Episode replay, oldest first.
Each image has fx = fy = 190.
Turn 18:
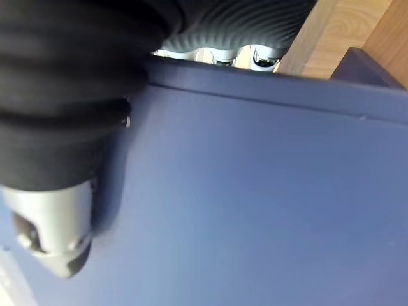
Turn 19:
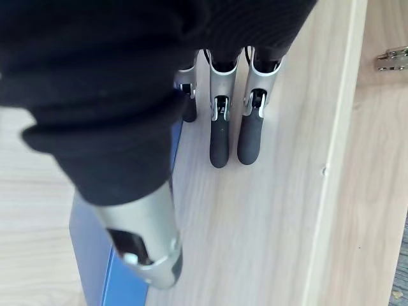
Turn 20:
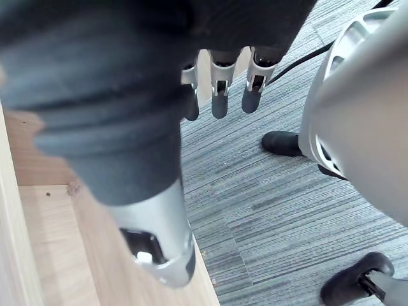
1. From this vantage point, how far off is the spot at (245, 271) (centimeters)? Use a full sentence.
The depth of the spot at (245, 271) is 56.7 cm.
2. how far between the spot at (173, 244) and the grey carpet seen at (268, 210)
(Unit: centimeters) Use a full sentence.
Between the spot at (173, 244) and the grey carpet seen at (268, 210), the distance is 55.8 cm.
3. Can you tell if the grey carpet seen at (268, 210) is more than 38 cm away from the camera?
Yes
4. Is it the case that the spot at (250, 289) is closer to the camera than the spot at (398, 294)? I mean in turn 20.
No
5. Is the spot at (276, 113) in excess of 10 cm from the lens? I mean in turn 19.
Yes
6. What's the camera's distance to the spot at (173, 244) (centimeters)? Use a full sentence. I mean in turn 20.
The range from the camera to the spot at (173, 244) is 6.4 cm.
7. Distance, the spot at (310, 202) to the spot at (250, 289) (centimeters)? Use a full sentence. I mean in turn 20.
The direct distance between the spot at (310, 202) and the spot at (250, 289) works out to 30.3 cm.
